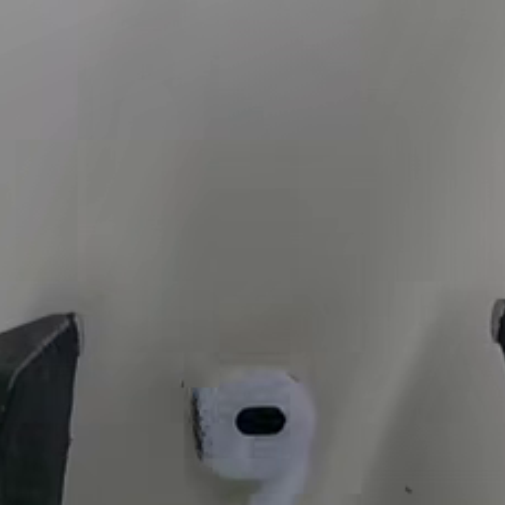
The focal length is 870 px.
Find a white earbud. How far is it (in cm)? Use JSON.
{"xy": [255, 417], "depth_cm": 11.0}
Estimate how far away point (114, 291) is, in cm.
11.2
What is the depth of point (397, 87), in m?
0.12
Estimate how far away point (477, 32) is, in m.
0.12
